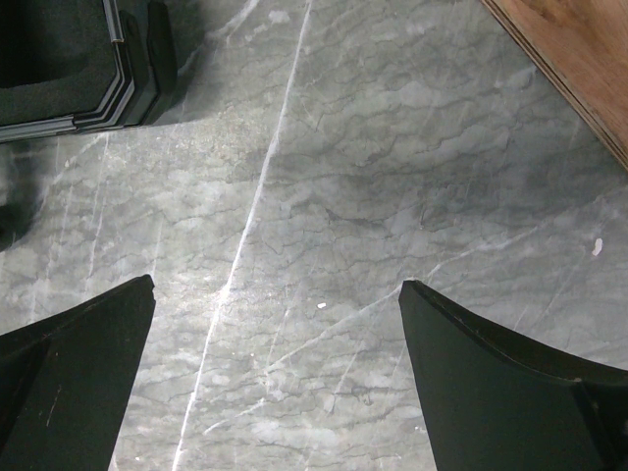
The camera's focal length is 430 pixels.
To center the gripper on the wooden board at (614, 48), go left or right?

right

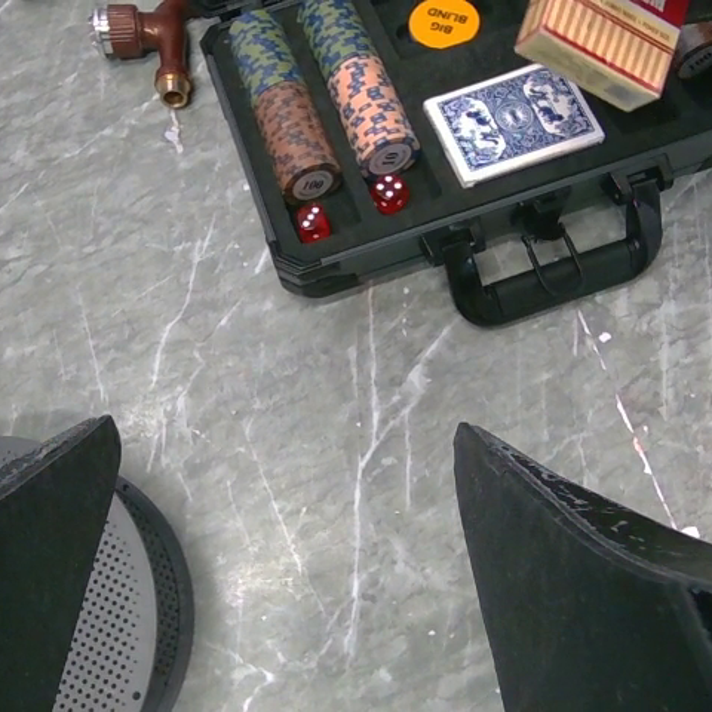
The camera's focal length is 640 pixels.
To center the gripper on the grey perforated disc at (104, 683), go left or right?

left

